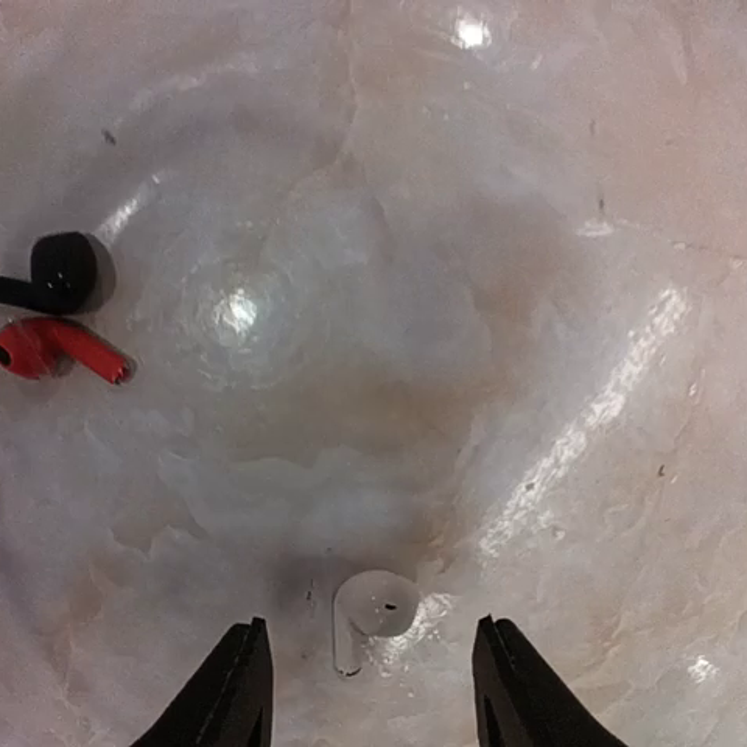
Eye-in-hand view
[request] Suppose the white earbud at pixel (378, 599) was accidentally set down in the black earbud at pixel (63, 257)'s spot. To return it, should it go right or left in this view?
[reply] Right.
[request] Numbering them 1 and 2 from the right in this photo, which gets number 1, the black earbud at pixel (63, 257) or the white earbud at pixel (378, 599)?
[reply] The white earbud.
[request] Which side should I shove the red earbud at pixel (28, 349) from, left or right, so it slides out of the frame across the more distant side edge?
[reply] Left.
